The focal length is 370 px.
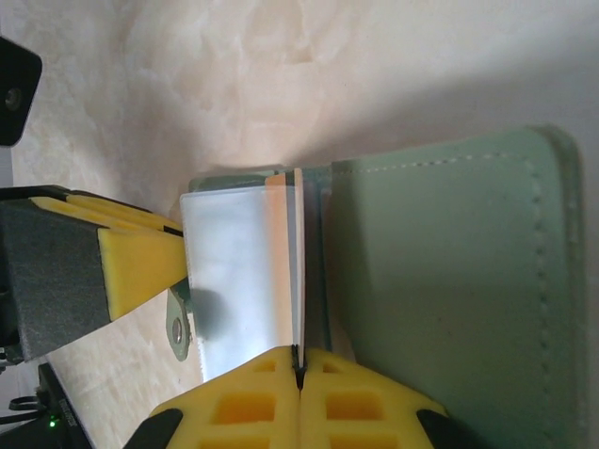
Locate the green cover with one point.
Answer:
(450, 281)

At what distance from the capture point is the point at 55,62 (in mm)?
297

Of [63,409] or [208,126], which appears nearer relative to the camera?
[208,126]

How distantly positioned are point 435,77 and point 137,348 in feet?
0.79

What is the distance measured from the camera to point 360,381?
0.07 metres

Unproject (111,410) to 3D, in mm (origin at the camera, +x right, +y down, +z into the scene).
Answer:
(-154, 153, 299)

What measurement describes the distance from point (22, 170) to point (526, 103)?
0.52 metres

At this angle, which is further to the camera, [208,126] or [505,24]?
[208,126]

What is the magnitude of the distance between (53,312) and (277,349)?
0.307 ft

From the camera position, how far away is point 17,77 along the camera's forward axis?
0.507 ft

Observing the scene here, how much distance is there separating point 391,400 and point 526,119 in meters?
0.06

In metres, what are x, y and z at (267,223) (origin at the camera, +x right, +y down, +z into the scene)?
(-0.011, 0.000, 0.124)

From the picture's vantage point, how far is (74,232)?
0.13 metres

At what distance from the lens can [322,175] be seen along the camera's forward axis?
0.374 feet

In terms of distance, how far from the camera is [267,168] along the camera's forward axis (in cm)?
13.6

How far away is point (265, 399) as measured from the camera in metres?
0.07

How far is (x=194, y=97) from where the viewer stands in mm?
163

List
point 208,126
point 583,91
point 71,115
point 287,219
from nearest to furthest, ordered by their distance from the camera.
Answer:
point 583,91
point 287,219
point 208,126
point 71,115
